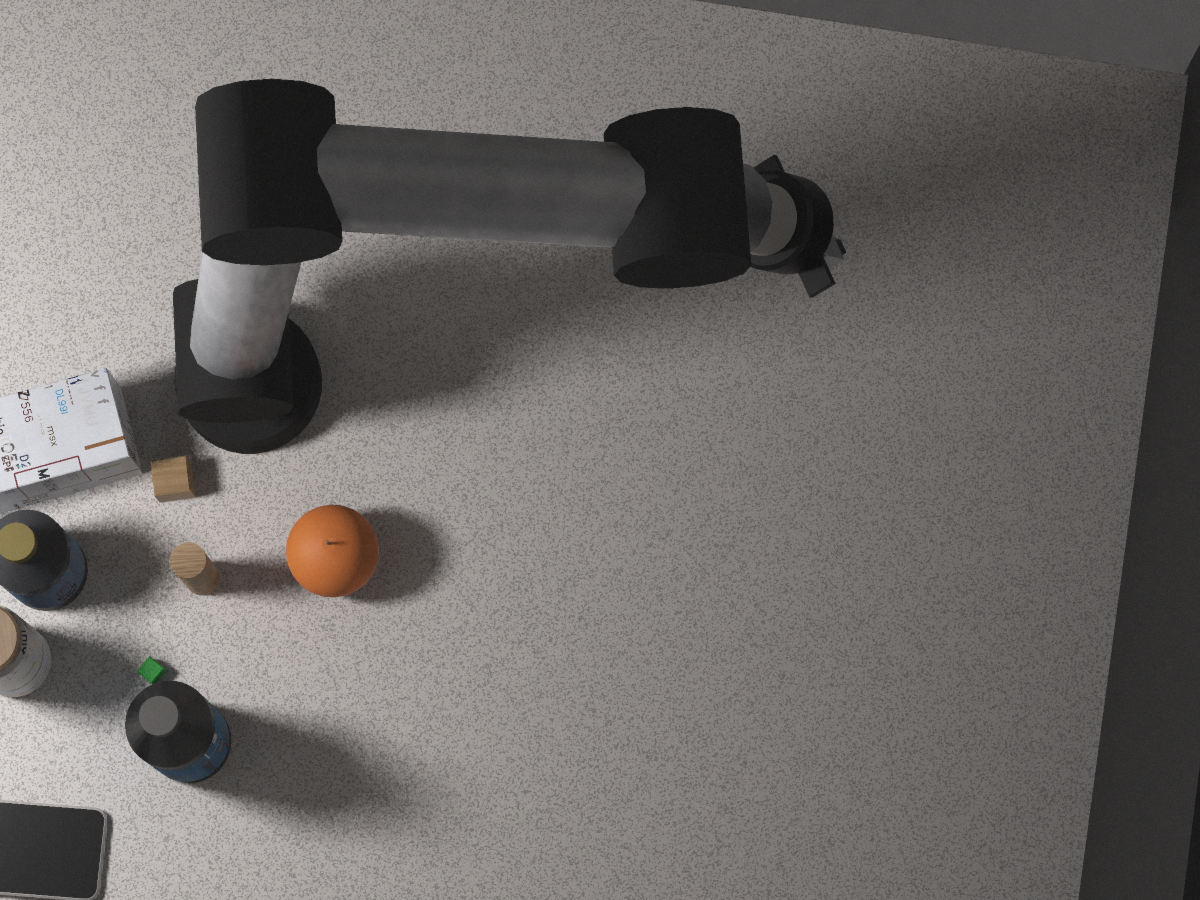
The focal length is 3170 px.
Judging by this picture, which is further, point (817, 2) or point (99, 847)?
point (817, 2)

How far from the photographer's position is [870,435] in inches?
103.07

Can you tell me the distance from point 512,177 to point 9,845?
0.82m

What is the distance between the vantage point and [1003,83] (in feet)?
8.79

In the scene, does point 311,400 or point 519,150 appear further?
point 311,400

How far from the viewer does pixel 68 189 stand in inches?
105.01

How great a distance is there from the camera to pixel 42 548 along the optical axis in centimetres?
248.5

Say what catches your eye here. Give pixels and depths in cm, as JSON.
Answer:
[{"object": "cube", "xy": [172, 478], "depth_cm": 258.5}]

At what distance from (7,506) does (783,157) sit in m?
0.71

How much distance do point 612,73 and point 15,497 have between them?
61.3 cm

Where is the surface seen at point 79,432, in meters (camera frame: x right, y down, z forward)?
(-0.419, -0.014, 2.550)

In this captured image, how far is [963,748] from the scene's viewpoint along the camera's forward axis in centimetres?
256.5

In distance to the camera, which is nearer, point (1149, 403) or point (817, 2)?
point (1149, 403)

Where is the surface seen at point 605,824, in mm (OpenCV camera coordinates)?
(4, 302, 2555)

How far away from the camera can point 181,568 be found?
8.239 feet

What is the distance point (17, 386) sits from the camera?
8.639 feet

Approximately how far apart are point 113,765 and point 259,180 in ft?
2.38

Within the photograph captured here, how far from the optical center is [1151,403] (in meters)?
2.58
